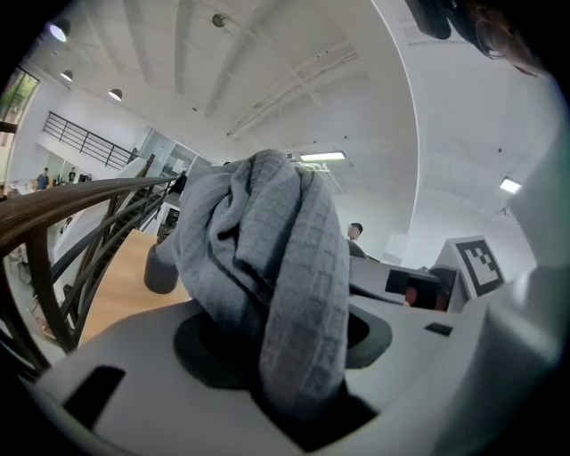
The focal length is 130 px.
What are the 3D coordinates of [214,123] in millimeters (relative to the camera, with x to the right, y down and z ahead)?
(-2622, -3821, 4007)

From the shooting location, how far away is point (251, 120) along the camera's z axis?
10.042 ft

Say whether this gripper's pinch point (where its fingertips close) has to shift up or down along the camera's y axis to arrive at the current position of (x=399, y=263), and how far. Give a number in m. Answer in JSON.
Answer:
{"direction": "down", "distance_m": 0.689}

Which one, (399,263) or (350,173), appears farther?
(350,173)

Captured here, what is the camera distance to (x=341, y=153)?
2.161 meters

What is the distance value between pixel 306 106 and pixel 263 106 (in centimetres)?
101.7

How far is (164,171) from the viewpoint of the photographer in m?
4.256

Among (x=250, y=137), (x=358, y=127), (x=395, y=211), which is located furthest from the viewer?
(x=250, y=137)

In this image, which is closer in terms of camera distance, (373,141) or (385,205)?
(373,141)

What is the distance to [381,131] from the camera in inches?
67.78

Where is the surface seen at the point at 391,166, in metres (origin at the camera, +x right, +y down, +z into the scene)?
(2.239, -1.198, 2.222)

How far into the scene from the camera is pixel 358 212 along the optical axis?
3.198m

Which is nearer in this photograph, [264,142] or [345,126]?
[345,126]

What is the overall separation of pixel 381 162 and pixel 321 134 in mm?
1455

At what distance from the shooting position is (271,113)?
2.725 m

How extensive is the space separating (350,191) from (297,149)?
1.973 m

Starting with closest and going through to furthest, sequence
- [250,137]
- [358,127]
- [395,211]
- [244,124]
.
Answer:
[358,127] < [395,211] < [244,124] < [250,137]

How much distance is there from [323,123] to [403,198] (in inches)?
96.02

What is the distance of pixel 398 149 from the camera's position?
1780 millimetres

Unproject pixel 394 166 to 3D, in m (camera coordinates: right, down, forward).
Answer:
(2.263, -1.182, 2.168)

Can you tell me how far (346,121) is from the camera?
198.9cm

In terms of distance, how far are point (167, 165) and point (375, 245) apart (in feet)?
25.018

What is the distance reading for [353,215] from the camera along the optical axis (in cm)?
326.5

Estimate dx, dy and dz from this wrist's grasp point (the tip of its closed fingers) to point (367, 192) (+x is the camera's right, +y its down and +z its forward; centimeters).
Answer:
(218.3, -88.5, 302.7)

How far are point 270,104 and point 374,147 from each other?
90.82 inches

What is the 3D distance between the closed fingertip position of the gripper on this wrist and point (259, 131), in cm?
470.0

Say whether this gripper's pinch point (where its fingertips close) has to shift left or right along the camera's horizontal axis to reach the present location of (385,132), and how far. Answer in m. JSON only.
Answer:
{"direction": "right", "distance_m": 1.719}
